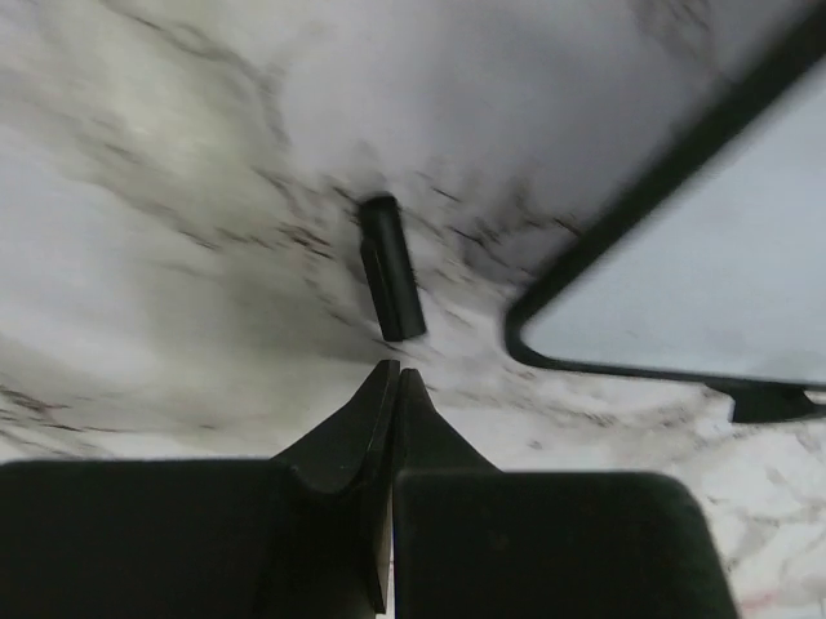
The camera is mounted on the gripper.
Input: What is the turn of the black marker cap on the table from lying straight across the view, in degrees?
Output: about 79°
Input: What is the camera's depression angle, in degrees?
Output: about 56°
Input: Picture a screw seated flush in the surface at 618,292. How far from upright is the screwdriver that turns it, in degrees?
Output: about 31°
